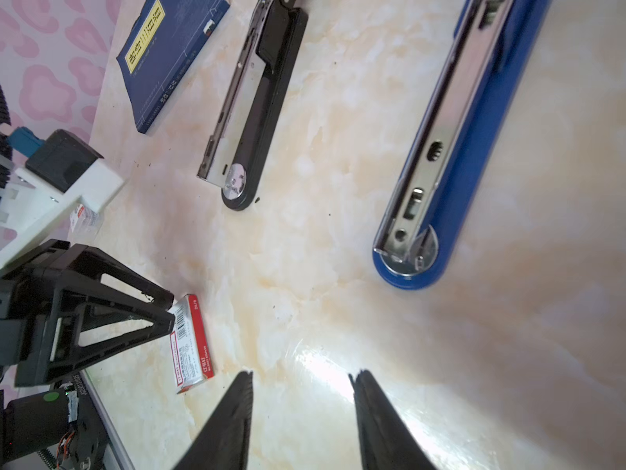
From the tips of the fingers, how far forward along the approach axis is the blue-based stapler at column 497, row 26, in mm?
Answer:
68 mm
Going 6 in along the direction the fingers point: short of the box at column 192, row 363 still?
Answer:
No
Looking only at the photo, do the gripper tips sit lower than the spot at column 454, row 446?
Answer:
No
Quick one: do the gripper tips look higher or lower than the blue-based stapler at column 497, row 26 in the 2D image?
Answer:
Lower
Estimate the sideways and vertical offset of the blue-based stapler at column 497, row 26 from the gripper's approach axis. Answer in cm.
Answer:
Right by 8.1 cm, up by 11.0 cm
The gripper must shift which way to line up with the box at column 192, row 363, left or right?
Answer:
Left
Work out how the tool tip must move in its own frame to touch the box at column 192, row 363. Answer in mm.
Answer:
Left by 93 mm, down by 108 mm, forward by 97 mm
